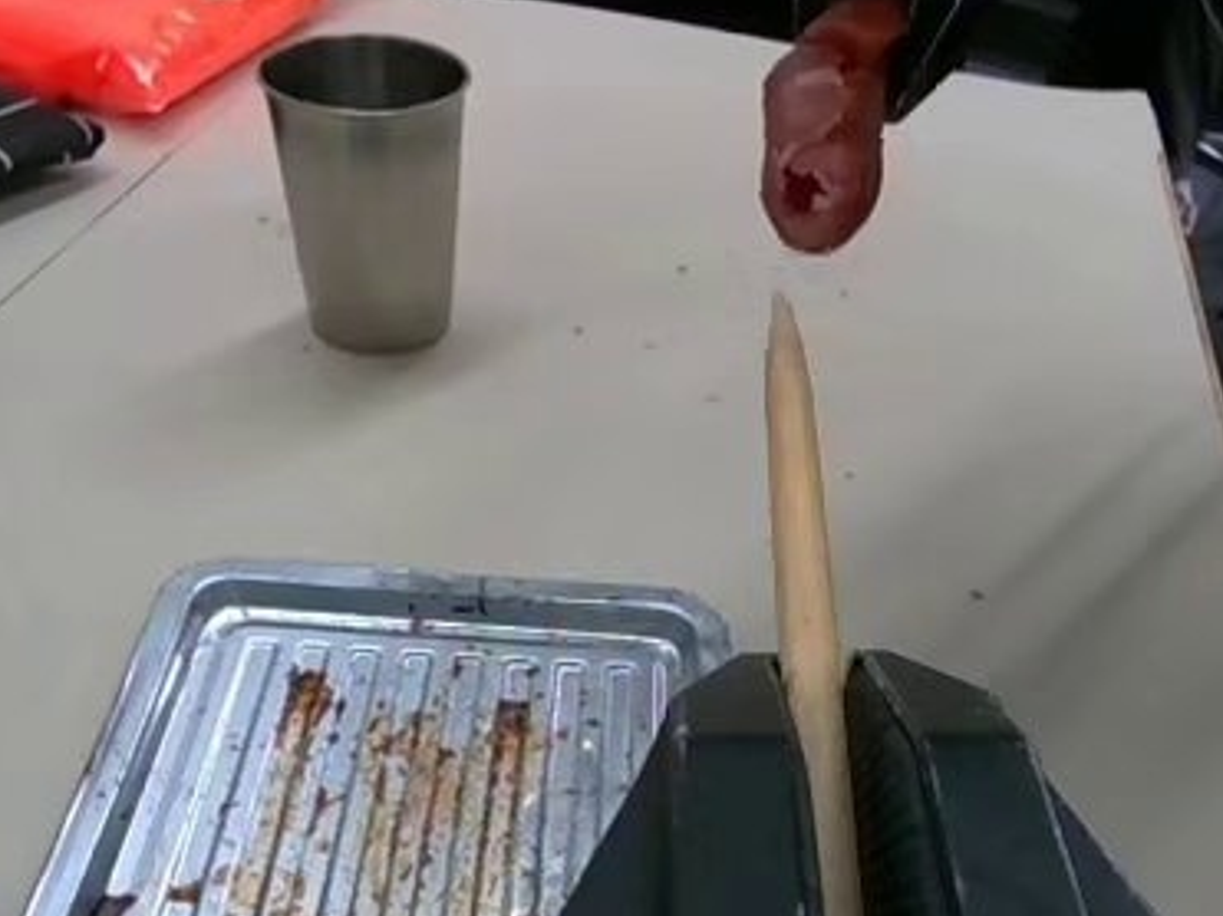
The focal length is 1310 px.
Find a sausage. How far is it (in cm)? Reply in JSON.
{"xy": [825, 93], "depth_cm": 17.7}
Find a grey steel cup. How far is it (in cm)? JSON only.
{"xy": [364, 103], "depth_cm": 41.4}
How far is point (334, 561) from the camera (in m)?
0.341
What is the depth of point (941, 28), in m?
0.191
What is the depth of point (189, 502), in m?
0.356
